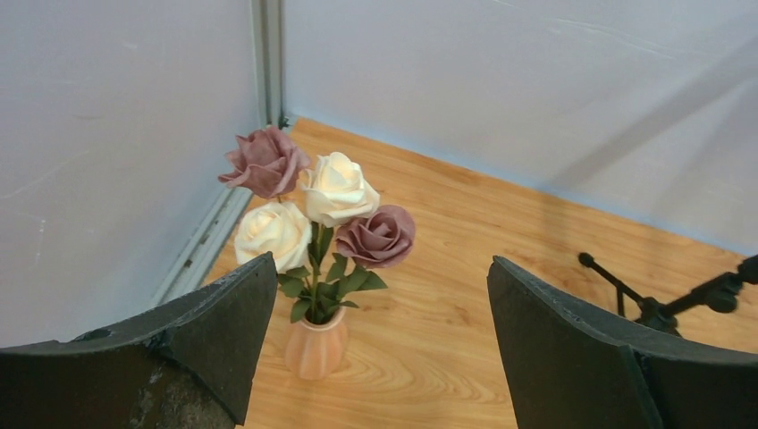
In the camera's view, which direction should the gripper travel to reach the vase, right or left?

left

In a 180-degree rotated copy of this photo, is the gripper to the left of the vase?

yes

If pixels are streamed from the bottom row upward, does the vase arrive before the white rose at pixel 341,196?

yes

